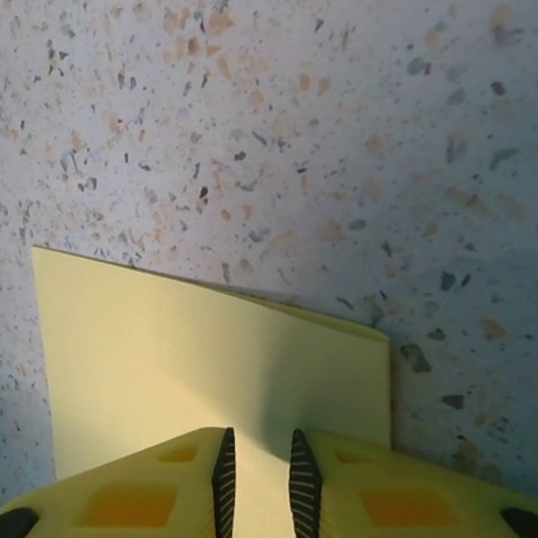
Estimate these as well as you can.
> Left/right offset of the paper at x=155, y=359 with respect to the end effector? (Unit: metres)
Close to 0.023 m to the left.
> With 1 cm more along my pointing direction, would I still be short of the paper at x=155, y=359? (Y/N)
Y.
